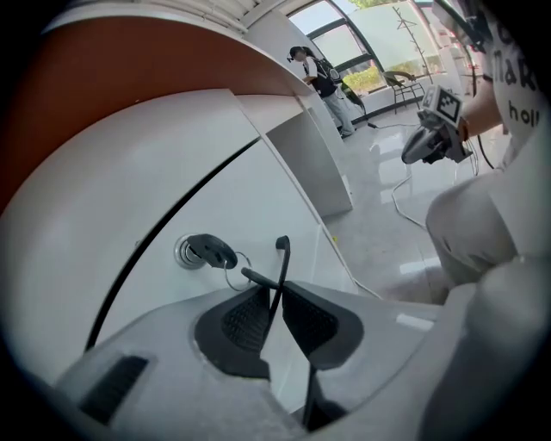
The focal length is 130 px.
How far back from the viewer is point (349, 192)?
89.0 centimetres

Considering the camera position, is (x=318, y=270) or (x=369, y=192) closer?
(x=318, y=270)

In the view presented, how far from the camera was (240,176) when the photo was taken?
0.113 meters

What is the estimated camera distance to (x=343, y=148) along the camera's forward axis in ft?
4.274

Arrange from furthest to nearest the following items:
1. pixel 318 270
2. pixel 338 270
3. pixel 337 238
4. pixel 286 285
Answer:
pixel 337 238
pixel 338 270
pixel 318 270
pixel 286 285

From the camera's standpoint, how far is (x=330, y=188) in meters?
0.742

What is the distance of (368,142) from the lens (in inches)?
48.35

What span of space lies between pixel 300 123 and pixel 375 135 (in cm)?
146.3

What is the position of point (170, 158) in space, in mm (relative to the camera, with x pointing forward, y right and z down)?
(65, -67, -37)

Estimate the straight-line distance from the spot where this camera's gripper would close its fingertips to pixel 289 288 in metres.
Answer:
0.022

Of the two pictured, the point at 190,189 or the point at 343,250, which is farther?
the point at 343,250

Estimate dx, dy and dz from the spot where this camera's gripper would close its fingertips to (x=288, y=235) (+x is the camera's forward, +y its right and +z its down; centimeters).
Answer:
(4.5, 0.7, -3.0)

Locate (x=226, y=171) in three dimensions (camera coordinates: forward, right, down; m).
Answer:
(0.101, -0.041, -0.037)

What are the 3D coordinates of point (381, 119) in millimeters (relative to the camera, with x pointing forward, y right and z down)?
(1475, 1728, -1601)

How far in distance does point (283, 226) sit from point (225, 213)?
0.248 feet

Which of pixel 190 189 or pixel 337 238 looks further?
pixel 337 238

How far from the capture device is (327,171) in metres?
0.674

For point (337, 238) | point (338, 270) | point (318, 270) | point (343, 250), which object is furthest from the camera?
point (337, 238)

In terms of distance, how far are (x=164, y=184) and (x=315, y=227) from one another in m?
0.219

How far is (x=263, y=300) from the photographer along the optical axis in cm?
8.7

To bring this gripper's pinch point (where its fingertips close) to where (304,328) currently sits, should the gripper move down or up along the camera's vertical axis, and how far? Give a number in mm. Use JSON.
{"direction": "down", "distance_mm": 23}

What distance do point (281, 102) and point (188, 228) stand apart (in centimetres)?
38.2

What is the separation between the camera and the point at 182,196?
69 millimetres

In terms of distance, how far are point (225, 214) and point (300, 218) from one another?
11.9cm

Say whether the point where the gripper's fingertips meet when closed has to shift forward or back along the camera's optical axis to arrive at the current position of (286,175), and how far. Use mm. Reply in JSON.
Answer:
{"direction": "forward", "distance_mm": 72}

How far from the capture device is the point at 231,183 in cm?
10.2

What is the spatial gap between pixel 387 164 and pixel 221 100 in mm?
1253
